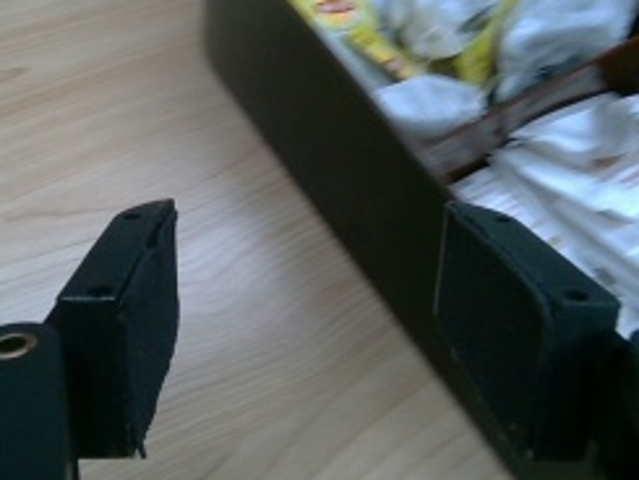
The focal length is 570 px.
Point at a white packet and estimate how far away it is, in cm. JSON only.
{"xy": [431, 103], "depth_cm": 15.2}
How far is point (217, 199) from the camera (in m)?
0.195
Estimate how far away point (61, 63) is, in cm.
21.4
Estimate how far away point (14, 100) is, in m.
0.204
